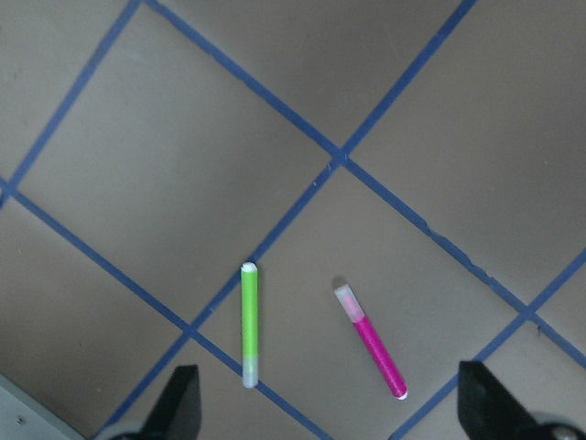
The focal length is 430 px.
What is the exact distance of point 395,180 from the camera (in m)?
0.399

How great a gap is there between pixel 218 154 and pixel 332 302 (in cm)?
18.5

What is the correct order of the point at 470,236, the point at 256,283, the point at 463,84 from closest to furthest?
the point at 463,84 < the point at 470,236 < the point at 256,283

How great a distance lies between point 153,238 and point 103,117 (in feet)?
0.415

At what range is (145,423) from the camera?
0.112 metres

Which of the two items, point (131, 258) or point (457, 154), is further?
point (131, 258)

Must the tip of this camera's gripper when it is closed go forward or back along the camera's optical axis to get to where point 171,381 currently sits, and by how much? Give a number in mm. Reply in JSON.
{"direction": "back", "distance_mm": 26}

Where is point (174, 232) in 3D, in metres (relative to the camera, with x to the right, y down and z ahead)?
(-0.121, 0.012, 0.428)

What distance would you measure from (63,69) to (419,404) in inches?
19.14

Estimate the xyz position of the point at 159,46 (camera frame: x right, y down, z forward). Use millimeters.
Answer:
(-125, -161, 394)

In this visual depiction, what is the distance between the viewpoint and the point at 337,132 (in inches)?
15.58

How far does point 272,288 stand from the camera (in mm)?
431

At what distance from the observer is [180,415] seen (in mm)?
122

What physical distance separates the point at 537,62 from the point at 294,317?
32.5cm

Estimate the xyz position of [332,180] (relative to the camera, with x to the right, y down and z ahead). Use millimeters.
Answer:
(36, -38, 404)

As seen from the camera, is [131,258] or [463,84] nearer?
[463,84]

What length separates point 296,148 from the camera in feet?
1.318

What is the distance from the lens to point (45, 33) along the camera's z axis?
0.401 metres

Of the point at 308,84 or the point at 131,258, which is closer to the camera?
the point at 308,84

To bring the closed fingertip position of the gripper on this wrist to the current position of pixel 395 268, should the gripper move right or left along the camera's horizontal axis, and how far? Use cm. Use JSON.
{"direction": "right", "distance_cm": 8.6}

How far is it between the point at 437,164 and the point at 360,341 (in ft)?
0.625

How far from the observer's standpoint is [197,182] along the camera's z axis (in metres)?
0.416

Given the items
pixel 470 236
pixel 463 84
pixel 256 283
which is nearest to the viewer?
pixel 463 84

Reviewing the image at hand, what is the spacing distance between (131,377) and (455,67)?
0.452 m

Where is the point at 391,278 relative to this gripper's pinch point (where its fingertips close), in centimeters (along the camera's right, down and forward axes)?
(8.3, -0.1, 25.8)

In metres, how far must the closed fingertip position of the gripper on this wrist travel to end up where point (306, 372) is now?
0.303

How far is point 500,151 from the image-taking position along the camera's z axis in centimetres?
38.6
